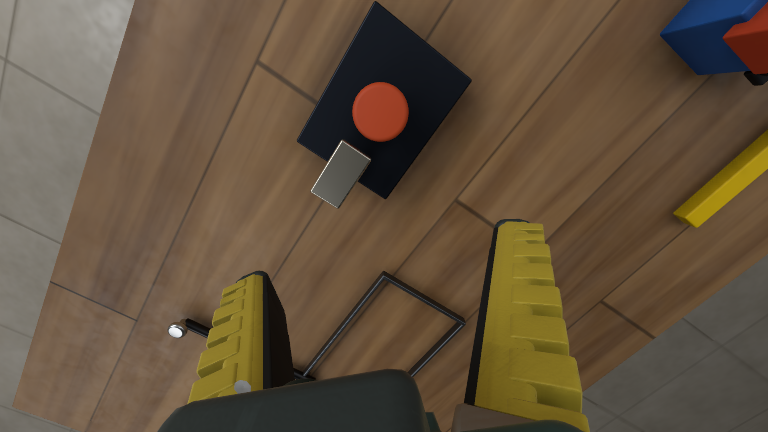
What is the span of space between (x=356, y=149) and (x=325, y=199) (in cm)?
5.2

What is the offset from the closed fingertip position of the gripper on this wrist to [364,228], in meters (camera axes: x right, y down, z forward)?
(-0.022, -0.012, 0.191)

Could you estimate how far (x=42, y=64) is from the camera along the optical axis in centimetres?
93.1

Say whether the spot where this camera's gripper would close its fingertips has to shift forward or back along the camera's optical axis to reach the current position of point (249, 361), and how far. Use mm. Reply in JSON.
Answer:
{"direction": "back", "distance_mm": 56}

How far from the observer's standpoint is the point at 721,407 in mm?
1513

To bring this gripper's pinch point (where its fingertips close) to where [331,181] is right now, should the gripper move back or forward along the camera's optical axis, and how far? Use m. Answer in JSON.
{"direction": "forward", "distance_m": 0.108}

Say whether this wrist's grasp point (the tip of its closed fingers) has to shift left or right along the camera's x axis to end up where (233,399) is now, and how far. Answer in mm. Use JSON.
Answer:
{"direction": "left", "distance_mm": 17}

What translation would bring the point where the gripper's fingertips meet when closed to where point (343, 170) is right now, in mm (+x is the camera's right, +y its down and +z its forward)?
(-34, -65, 104)

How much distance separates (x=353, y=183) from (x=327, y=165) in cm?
2.6

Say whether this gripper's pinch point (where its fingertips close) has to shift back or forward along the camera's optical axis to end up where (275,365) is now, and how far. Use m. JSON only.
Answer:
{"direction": "back", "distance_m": 0.052}

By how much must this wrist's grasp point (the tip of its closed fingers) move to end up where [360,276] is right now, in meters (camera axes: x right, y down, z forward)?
(-0.028, 0.048, 0.215)

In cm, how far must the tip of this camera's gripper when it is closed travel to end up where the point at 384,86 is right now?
14.4

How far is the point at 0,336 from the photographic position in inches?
53.24

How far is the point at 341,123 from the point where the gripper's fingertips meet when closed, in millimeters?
163

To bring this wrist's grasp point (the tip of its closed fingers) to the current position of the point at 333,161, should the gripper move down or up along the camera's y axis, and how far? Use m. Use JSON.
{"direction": "up", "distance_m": 0.073}

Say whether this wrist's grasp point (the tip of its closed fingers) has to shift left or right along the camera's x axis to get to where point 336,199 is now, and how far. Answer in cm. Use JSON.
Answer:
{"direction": "left", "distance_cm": 4.1}

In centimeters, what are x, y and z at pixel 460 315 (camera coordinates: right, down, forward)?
(10.0, 13.0, 37.6)

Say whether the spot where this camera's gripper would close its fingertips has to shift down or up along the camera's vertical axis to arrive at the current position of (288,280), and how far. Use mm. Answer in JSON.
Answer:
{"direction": "down", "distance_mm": 53}

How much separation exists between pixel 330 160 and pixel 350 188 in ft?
0.095

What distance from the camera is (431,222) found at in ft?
1.075
